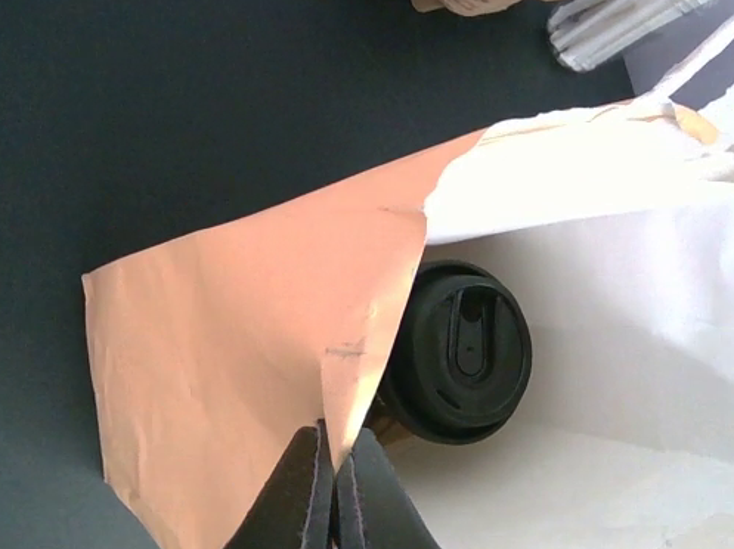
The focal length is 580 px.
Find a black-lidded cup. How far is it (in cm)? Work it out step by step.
Location: (455, 349)
Endpoints: (434, 441), (490, 275)
Apparent size = sqrt((490 - 434)**2 + (441 - 275)**2) = 175 px
Physical size ~ 8.2 cm
Depth = focal length * physical size / apparent size = 580 * 8.2 / 175 = 27.2 cm
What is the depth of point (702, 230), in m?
0.23
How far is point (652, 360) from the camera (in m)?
0.24
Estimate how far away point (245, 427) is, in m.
0.13
